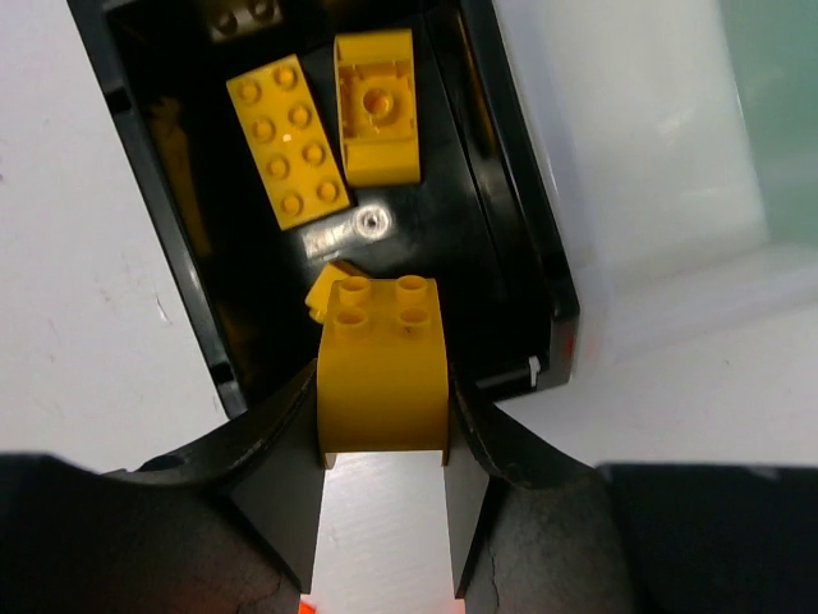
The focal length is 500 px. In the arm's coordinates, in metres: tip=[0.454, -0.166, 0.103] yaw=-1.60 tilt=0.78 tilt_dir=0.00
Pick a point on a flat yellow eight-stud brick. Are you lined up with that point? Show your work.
Flat yellow eight-stud brick: pixel (290, 142)
Where the gripper would land if it went straight down: (387, 369)
Gap right in the picture ≈ -0.045 m
Gap up in the picture ≈ 0.080 m
Picture right, in the arm's axes = (cos(yaw), sin(yaw)) = (cos(-1.60), sin(-1.60)) = (-0.029, -1.000)
Picture up, in the arm's axes = (-sin(yaw), cos(yaw)) = (1.000, -0.029)
Move = gap right * picture right + gap up * picture up = -0.045 * (-0.029, -1.000) + 0.080 * (1.000, -0.029) = (0.081, 0.043) m
Goal = tip + move = (0.454, -0.166) + (0.081, 0.043) = (0.535, -0.123) m
Distance to move = sqrt(0.081^2 + 0.043^2) = 0.092 m
Lined up (within 0.02 m)? 0.092 >= 0.02, so no
